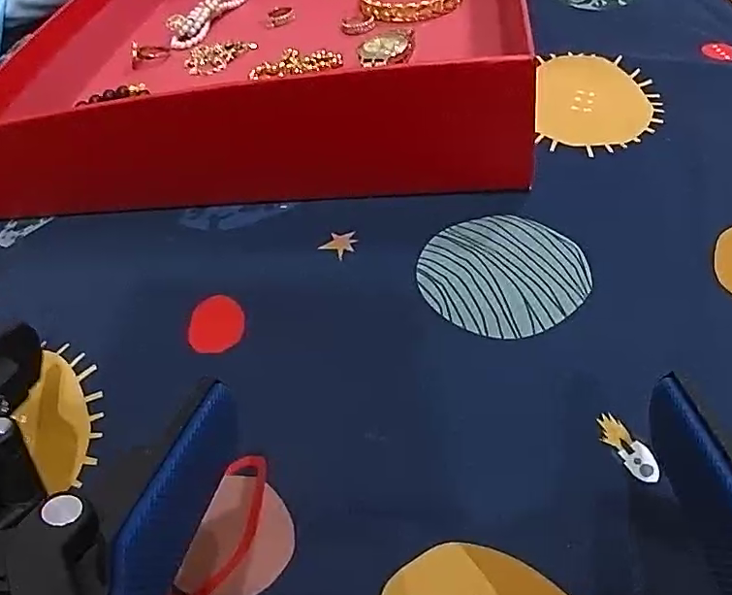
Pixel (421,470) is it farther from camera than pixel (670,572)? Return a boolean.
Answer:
True
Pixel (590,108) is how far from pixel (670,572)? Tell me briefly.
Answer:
Close to 17.2 cm.
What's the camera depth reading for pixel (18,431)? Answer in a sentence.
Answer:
I'd say 9.8 cm.
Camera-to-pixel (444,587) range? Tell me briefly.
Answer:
Roughly 12.1 cm.
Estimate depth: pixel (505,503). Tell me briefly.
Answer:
Approximately 13.1 cm.
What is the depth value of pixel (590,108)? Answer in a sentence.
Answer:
It's roughly 21.4 cm from the lens.
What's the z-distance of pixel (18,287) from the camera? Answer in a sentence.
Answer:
I'd say 20.7 cm.
